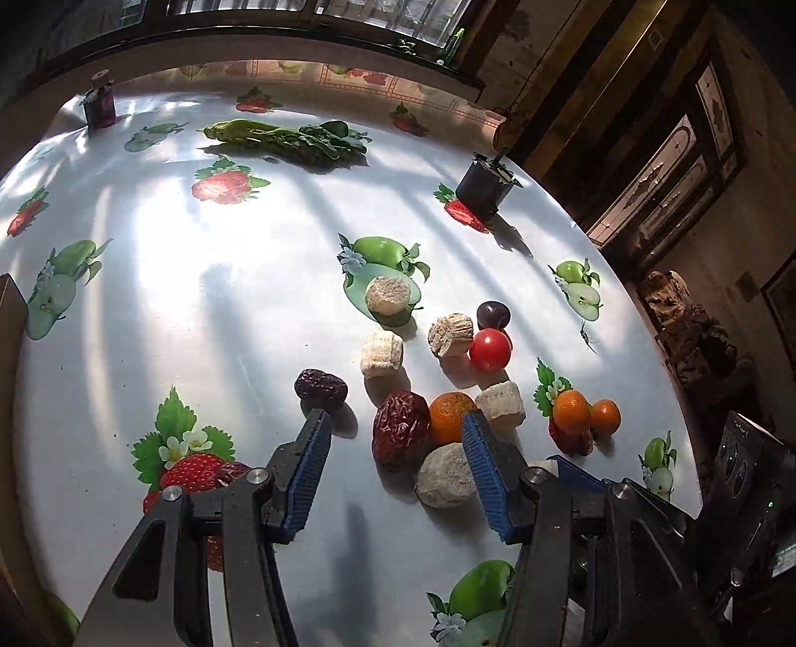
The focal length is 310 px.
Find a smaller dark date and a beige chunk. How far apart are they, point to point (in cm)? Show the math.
Smaller dark date: at (322, 389), depth ≈ 14.3 cm
Beige chunk: at (382, 351), depth ≈ 16.1 cm
Offset across the image ≈ 3.4 cm
Depth offset = 16.1 − 14.3 = 1.8 cm
Distance = √(offset across the image² + depth offset²) = √(3.4² + 1.8²) = 3.8 cm
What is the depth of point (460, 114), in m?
0.467
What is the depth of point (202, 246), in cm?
17.7
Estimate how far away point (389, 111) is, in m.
0.430
